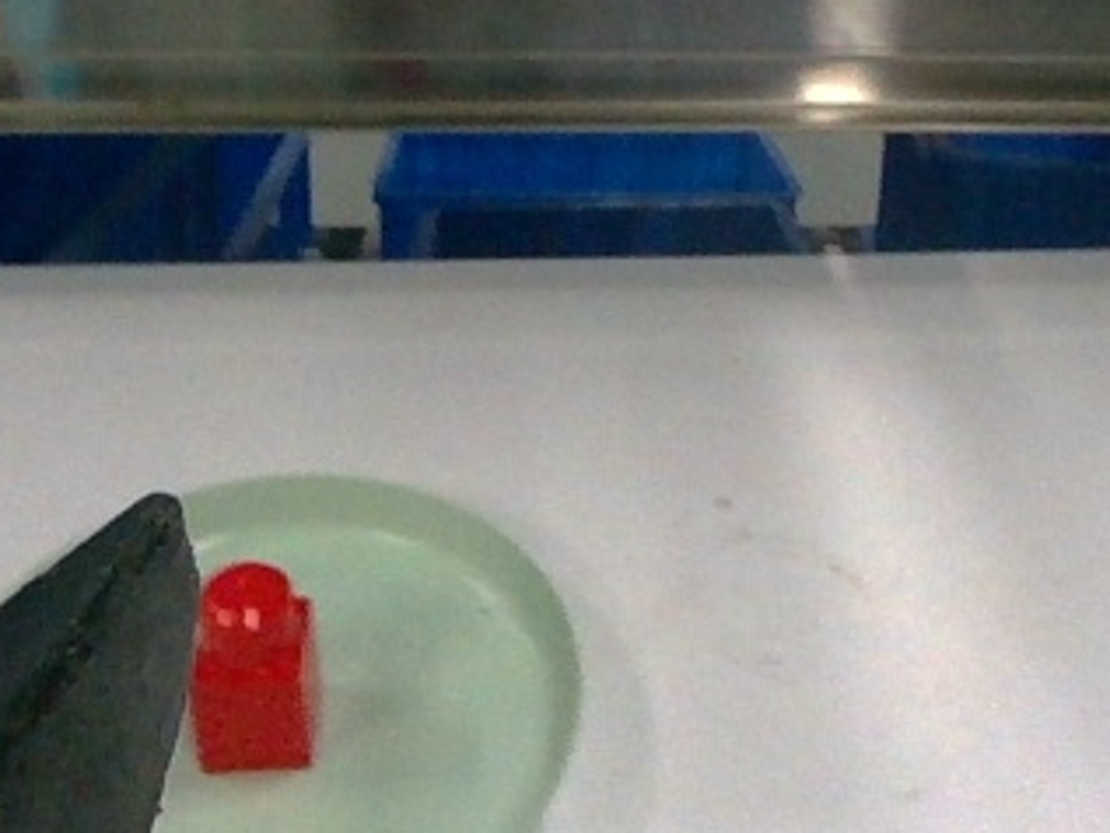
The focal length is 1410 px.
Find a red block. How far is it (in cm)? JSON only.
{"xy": [253, 694], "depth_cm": 37.3}
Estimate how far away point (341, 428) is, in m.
0.532
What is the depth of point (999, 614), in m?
0.460
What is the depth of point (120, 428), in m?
0.528
